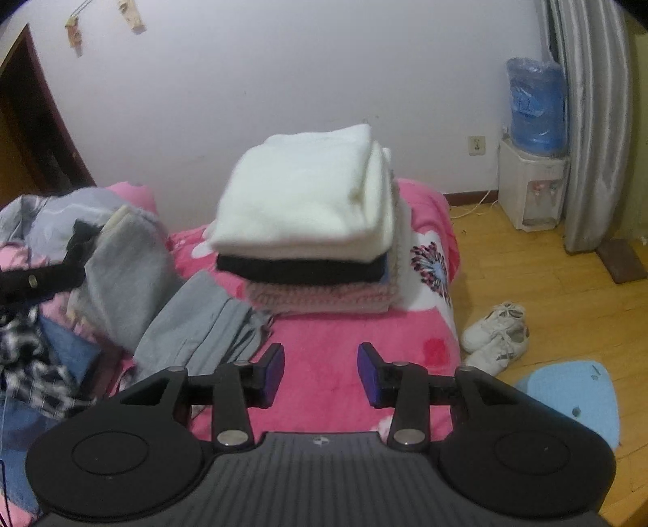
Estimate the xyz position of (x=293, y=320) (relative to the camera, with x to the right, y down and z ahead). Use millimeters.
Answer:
(-44, 68, 475)

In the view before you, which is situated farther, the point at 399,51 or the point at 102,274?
the point at 399,51

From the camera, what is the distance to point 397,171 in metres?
1.35

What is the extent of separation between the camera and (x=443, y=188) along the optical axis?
136.8 cm

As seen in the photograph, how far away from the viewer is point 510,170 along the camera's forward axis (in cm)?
110.1

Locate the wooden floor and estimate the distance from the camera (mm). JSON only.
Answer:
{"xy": [546, 283], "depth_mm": 939}

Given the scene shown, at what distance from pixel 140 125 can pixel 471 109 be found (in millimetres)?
1632

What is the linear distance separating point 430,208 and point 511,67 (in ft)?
2.80

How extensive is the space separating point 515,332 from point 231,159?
55.69 inches

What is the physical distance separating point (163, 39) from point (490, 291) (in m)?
1.79

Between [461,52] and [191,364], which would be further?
[461,52]

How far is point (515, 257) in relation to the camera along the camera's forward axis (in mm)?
1078

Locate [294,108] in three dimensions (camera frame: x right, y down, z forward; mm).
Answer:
(-119, -736, 1174)

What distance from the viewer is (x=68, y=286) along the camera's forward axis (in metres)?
0.41

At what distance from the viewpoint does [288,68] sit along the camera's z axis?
3.408 feet

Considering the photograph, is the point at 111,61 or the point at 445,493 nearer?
the point at 445,493

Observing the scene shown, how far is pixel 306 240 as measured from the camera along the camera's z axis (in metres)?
0.33

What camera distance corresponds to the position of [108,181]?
59.43 inches
